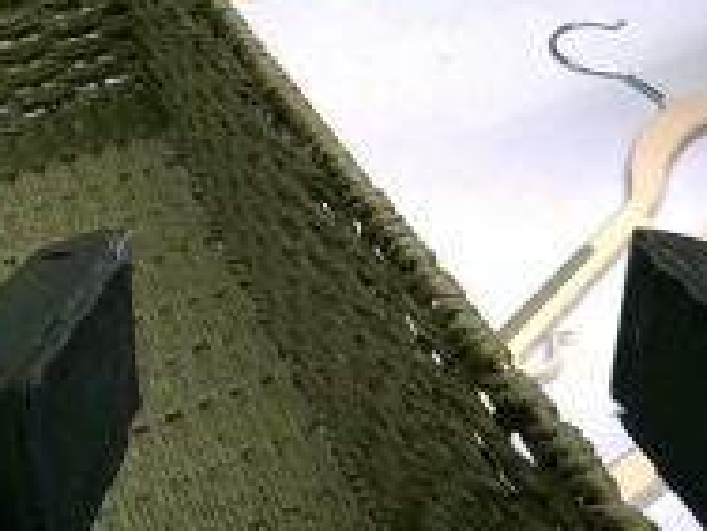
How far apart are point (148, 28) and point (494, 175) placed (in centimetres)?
16.0

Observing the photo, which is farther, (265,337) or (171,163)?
(171,163)

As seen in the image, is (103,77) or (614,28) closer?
(103,77)

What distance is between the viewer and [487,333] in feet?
0.52

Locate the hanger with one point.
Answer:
(705, 111)

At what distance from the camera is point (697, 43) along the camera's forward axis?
0.43 m

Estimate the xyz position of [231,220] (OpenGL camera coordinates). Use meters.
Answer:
(-0.047, 0.017, -0.312)

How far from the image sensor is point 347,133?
1.255ft

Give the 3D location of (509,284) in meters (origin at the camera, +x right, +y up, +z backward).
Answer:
(0.060, -0.007, -0.318)

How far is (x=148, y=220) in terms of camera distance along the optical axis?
346 millimetres

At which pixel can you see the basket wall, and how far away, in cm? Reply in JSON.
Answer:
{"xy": [321, 193], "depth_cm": 20.9}

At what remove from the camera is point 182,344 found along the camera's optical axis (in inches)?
11.84

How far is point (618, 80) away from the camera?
0.41 m

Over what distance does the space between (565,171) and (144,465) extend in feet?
0.71

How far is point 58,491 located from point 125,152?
31.5 cm

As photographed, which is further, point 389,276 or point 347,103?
point 347,103

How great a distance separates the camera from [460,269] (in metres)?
0.32

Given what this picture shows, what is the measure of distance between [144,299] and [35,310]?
0.781 ft

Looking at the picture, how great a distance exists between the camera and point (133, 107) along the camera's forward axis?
0.39 meters
